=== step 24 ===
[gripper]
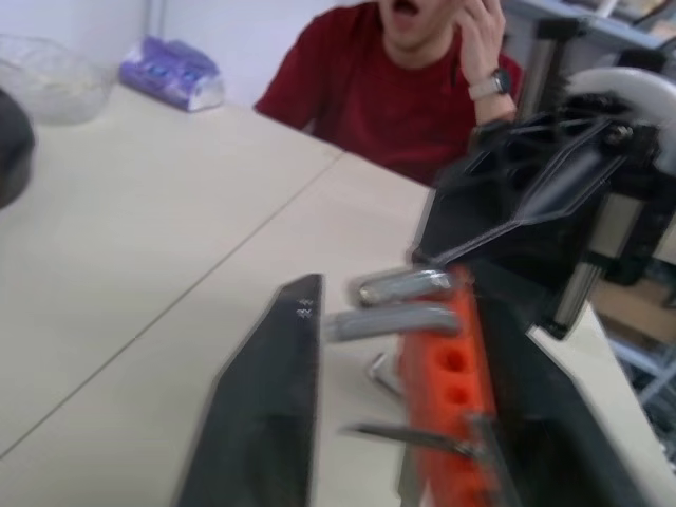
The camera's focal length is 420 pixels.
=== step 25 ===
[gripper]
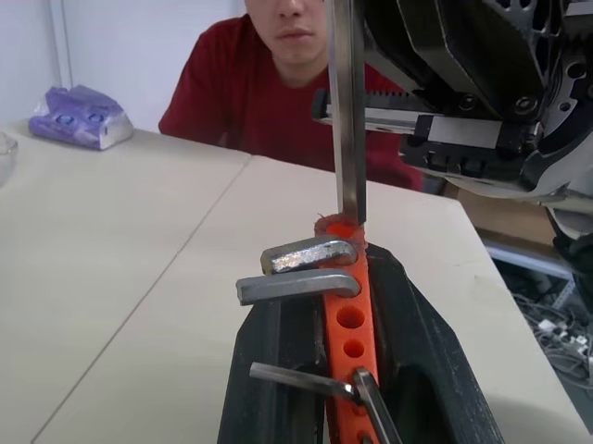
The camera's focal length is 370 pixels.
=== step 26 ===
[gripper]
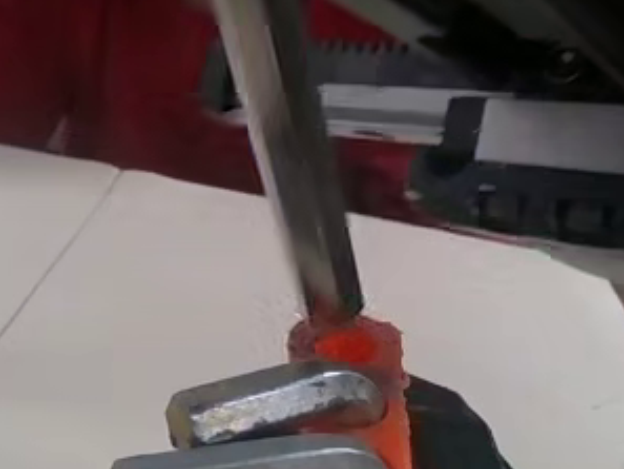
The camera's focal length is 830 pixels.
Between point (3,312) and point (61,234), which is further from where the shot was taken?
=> Point (61,234) is more distant.
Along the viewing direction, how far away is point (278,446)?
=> Somewhere near 6.5 cm.
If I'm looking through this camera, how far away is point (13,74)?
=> I'd estimate 75.4 cm.
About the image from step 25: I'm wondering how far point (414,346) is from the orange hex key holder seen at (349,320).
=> Approximately 1.2 cm.
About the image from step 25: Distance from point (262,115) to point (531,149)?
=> roughly 67.2 cm
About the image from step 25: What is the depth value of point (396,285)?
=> The camera is 7.3 cm from point (396,285).
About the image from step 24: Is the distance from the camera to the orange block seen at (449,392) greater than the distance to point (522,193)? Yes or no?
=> no
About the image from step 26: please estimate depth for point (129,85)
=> Estimated at 74.6 cm.
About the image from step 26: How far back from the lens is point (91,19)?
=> Around 73.5 cm.
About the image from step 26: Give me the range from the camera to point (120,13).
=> I'd say 72.9 cm.
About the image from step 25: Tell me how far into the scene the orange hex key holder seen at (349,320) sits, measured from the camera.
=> Somewhere near 6.7 cm.
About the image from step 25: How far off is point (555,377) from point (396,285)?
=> Roughly 36.5 cm.
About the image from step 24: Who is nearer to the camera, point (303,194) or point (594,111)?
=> Point (594,111) is nearer the lens.
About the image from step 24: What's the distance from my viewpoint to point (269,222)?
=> About 41.2 cm from the camera.
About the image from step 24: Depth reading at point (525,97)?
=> Point (525,97) sits about 11.5 cm away.
